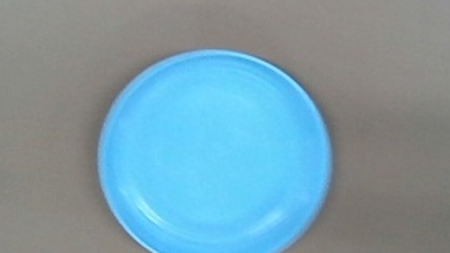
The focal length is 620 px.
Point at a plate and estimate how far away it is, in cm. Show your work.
Position in the image: (213, 149)
Endpoints: (98, 160), (330, 160)
Size in the image = 330 - 98 = 232 px
Real size ≈ 20.2 cm
Distance = focal length × real size / size in the image = 620 × 20.2 / 232 = 54.0 cm
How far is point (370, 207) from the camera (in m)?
0.57
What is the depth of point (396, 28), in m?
0.54
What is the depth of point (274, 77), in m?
0.53
